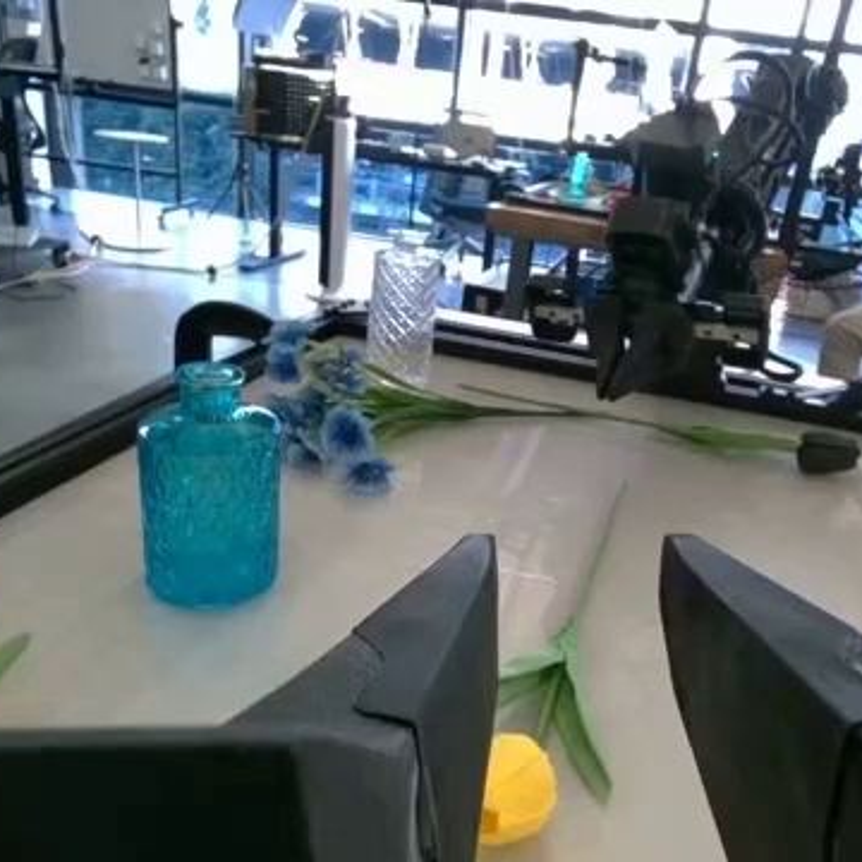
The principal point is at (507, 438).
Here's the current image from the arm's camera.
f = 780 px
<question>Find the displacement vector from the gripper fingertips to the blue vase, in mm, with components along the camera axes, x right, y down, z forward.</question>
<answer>(-142, -19, 233)</answer>
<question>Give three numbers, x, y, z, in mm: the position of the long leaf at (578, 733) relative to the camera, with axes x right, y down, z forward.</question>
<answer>(28, 120, 313)</answer>
